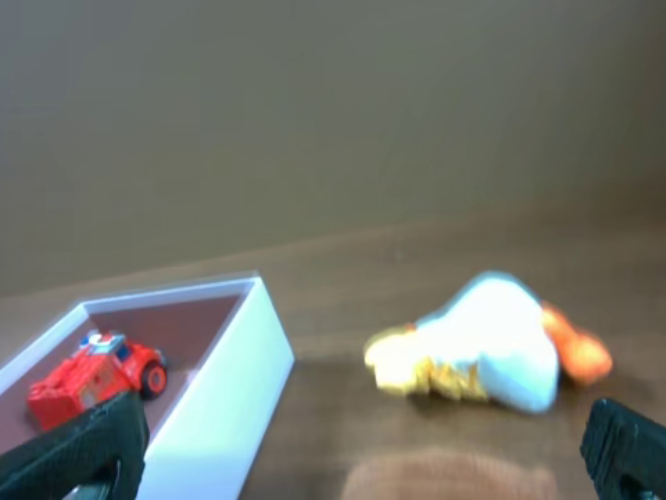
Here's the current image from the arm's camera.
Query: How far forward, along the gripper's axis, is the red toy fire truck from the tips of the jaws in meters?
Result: 0.222
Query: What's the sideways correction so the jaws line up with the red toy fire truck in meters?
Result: left: 0.215
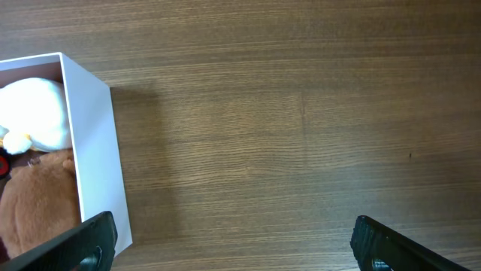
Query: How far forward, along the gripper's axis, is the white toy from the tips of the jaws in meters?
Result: 0.133
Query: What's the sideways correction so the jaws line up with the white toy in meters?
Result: left: 0.186
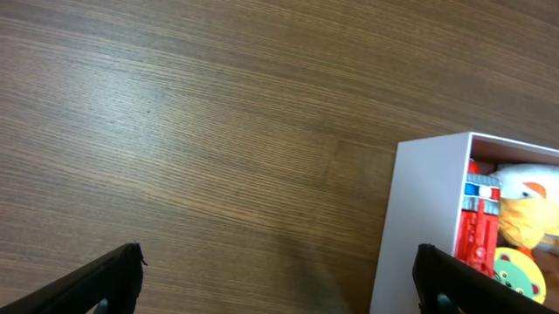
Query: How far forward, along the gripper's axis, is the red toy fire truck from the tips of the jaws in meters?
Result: 0.093
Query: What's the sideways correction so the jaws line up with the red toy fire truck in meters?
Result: right: 0.147
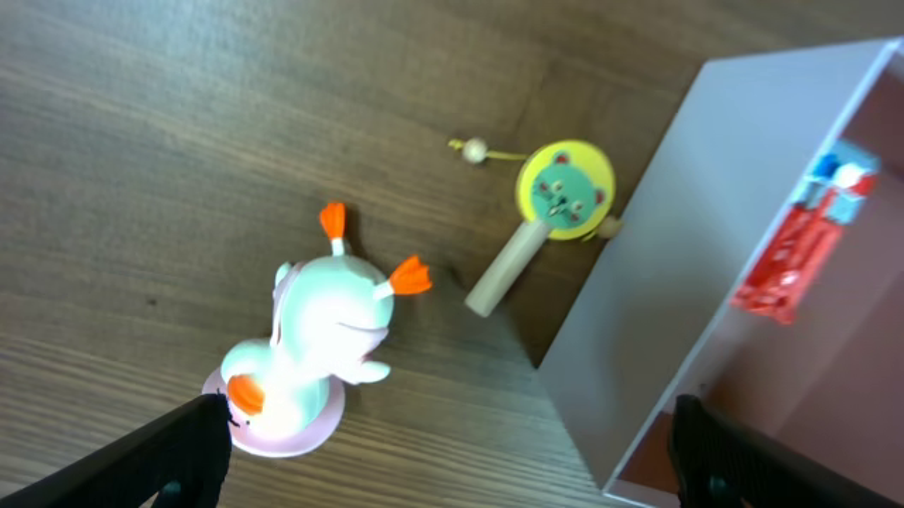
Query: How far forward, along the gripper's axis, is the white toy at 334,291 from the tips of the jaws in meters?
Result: 0.101
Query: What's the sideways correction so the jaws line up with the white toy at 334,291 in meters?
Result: left: 0.051
